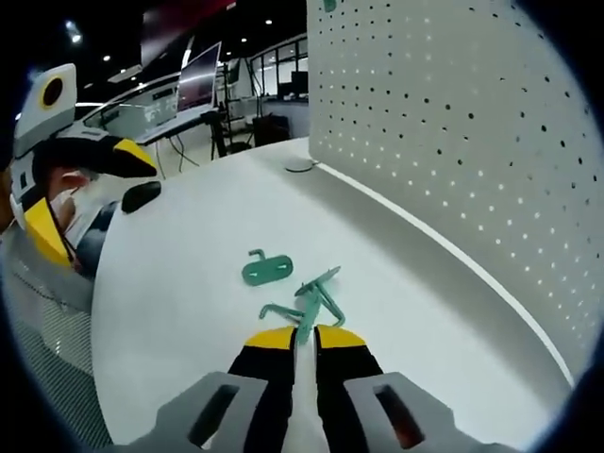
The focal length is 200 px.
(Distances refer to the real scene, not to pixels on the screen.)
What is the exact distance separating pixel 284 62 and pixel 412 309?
564.1cm

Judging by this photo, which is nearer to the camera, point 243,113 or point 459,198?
point 459,198

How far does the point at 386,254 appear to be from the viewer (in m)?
0.196

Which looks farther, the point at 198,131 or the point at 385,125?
the point at 198,131

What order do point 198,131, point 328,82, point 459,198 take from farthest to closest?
1. point 198,131
2. point 328,82
3. point 459,198

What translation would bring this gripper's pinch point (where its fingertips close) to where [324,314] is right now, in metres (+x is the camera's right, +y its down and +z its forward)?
(0.004, 0.009, 0.021)

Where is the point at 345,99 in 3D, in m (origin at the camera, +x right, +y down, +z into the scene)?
(0.058, -0.191, 0.233)

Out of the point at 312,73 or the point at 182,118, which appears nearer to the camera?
the point at 312,73

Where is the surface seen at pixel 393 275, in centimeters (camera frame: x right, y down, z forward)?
(8.4, 4.0, 17.5)

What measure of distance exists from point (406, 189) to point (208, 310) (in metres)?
0.254

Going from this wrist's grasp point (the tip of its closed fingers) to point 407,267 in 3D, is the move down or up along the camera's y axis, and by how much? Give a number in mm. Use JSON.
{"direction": "up", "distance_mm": 21}

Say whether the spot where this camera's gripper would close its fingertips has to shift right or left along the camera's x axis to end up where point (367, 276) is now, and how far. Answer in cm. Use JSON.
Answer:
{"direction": "right", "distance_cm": 4.6}

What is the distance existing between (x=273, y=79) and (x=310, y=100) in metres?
5.496

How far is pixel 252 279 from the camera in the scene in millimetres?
164

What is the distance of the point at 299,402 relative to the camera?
0.316 ft

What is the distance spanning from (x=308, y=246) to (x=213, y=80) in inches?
23.63

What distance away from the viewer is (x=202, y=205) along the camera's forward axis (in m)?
0.275

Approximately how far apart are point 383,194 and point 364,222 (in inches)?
2.35

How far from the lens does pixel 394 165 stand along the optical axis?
0.222 meters

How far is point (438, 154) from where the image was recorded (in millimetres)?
165

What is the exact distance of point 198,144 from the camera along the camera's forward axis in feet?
10.907

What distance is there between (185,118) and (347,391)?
0.728 metres

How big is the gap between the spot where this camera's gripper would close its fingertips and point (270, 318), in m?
0.045

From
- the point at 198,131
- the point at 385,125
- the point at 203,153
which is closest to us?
the point at 385,125

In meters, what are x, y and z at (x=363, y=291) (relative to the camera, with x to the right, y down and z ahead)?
(0.051, 0.050, 0.164)

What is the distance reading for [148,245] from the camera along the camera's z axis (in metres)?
0.208

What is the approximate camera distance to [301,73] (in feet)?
6.747
